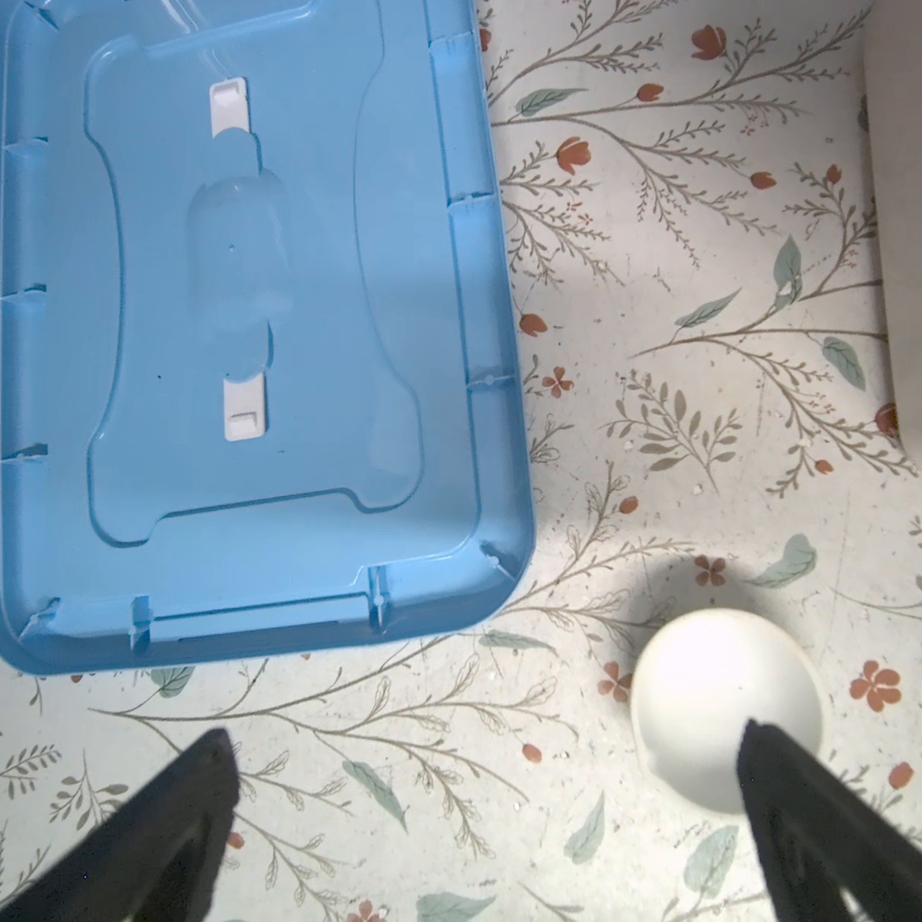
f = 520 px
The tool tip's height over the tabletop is 4.6 inches.
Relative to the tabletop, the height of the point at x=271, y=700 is 0.0 inches.
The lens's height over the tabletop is 8.5 inches.
